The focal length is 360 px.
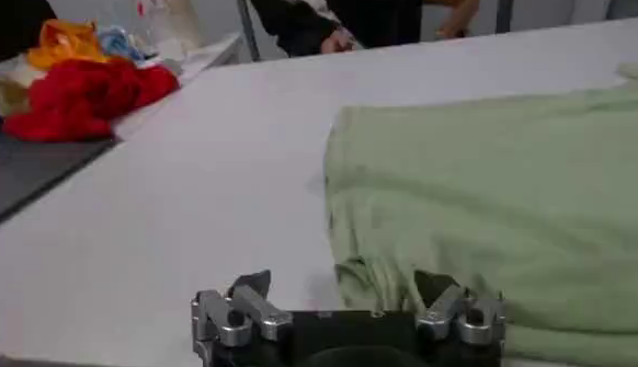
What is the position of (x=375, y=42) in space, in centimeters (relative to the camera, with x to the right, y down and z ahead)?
(15.5, -38.7, 99.4)

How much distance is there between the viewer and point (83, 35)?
769mm

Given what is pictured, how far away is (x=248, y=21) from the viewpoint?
192.3 centimetres

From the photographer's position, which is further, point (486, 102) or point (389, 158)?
point (486, 102)

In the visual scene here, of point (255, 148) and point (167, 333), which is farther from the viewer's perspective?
point (255, 148)

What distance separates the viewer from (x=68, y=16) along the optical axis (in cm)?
205.2

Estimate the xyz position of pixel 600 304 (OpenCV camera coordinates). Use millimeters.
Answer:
(161, 69, 203)

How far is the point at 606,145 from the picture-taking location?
1.078 feet

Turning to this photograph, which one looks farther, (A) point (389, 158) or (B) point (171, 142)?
(B) point (171, 142)

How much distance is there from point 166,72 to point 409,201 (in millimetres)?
549

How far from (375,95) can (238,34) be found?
602 mm

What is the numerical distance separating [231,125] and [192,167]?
10.2cm

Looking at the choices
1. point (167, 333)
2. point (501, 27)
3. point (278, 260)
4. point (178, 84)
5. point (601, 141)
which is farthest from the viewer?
point (501, 27)

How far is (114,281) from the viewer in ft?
0.958

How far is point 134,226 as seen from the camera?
1.147ft

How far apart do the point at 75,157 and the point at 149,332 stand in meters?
0.338

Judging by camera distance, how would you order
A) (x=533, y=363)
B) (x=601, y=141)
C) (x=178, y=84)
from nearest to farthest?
(x=533, y=363) → (x=601, y=141) → (x=178, y=84)

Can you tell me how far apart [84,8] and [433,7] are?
1868 mm

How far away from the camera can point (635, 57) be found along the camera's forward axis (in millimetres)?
468

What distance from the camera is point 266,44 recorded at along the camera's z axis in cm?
199.6

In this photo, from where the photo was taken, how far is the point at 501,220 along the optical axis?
0.895 ft

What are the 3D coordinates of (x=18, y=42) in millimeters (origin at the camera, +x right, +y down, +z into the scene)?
(-597, -280, 723)

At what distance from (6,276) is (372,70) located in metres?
0.521
